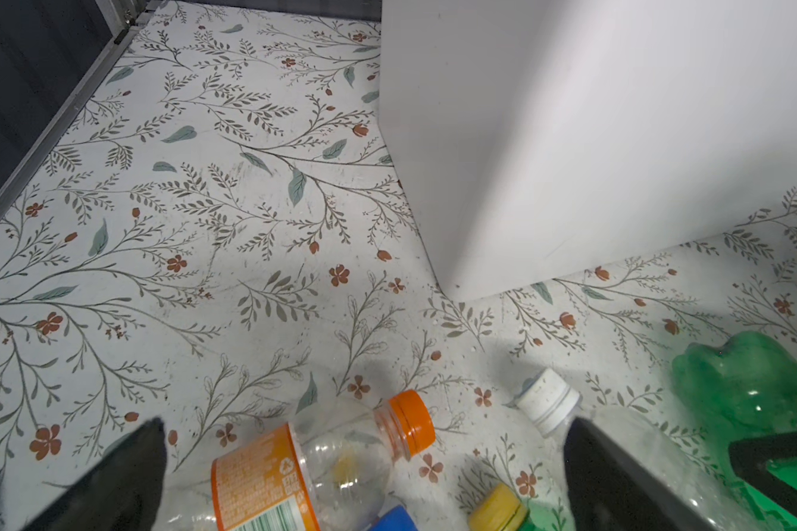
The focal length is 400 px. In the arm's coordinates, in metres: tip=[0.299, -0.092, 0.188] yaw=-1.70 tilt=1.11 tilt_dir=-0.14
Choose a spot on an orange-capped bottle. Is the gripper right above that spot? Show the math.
Orange-capped bottle: at (316, 474)
Going straight down, the gripper lands at: (352, 492)
Gap right in the image ≈ -0.017 m
Gap up in the image ≈ 0.007 m
Image right, in the arm's axes = (cos(yaw), sin(yaw)) = (cos(-1.70), sin(-1.70)) = (-0.129, -0.992)
Image up, in the arm's axes = (-sin(yaw), cos(yaw)) = (0.992, -0.129)
Move = gap right · image right + gap up · image up = -0.017 · (-0.129, -0.992) + 0.007 · (0.992, -0.129) = (0.009, 0.016) m
Target = tip + move = (0.299, -0.092) + (0.009, 0.016) = (0.308, -0.076) m
Distance to move = √(0.009² + 0.016²) = 0.018 m
Lined up (within 0.02 m)? 0.018 < 0.02, so yes
